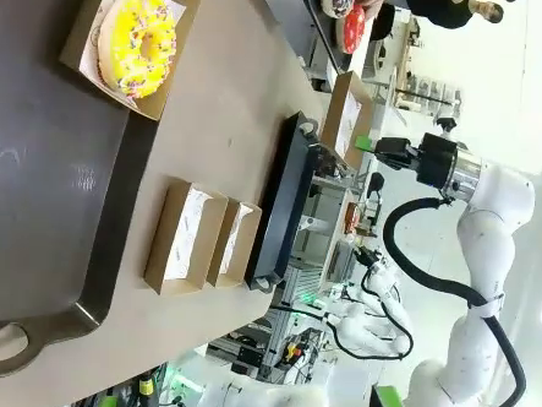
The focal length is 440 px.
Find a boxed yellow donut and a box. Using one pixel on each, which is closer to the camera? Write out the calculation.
Boxed yellow donut: pixel (129, 72), depth ≈ 33.4 cm
Box: pixel (162, 262), depth ≈ 52.4 cm
Compare the depths: 33.4 < 52.4
Closer: boxed yellow donut
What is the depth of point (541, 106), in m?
3.719
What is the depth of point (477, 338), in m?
0.714
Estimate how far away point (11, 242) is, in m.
0.318
